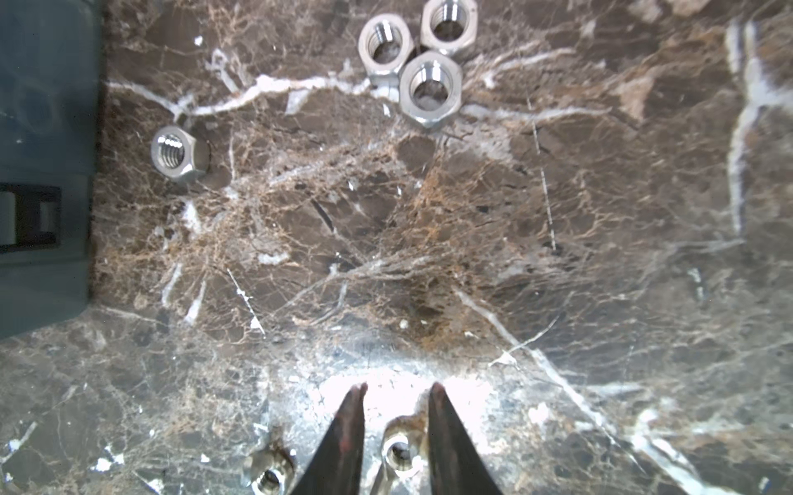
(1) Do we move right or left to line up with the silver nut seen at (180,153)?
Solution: Left, that's it.
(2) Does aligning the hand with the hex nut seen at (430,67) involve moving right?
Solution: yep
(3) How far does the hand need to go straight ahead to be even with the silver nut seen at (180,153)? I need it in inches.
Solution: Close to 2.8 inches.
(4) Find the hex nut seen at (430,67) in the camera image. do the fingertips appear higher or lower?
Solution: The fingertips are lower in the camera image.
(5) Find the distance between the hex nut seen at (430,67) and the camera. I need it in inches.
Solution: It's roughly 4.2 inches from the lens.
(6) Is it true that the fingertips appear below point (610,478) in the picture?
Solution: Nope.
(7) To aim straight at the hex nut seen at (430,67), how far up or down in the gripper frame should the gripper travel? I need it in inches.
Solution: Roughly 3.8 inches up.
